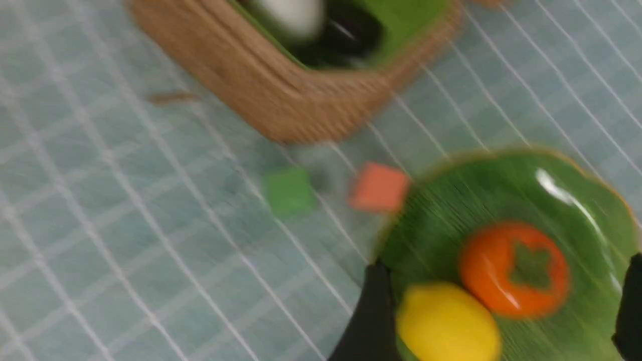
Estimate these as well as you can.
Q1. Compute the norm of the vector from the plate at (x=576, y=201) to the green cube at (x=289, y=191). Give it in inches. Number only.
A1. 10.2

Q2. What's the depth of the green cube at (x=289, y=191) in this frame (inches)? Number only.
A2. 14.4

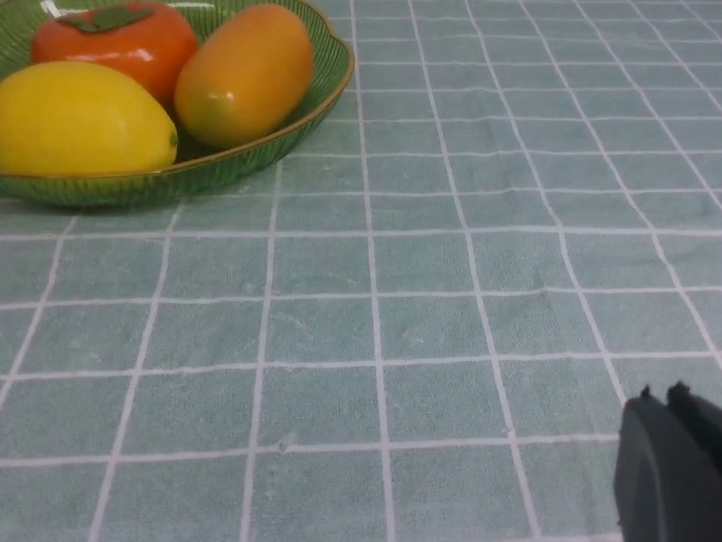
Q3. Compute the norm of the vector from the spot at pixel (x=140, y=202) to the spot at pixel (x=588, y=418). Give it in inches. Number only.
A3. 9.6

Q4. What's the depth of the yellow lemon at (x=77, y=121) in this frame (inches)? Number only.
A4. 12.9

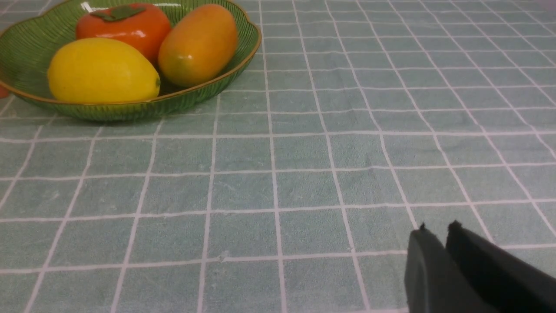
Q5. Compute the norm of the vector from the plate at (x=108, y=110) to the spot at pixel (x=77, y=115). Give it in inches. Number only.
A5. 1.1

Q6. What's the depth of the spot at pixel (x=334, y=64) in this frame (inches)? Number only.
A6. 17.6

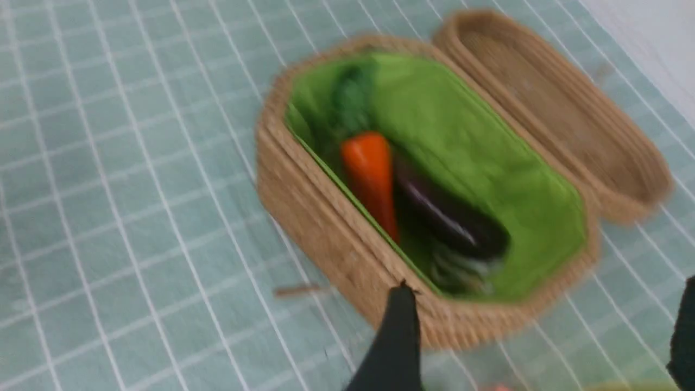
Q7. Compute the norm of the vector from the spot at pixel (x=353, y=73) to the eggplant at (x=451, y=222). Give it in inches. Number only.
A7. 5.8

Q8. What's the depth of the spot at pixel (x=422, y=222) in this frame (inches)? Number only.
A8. 16.5

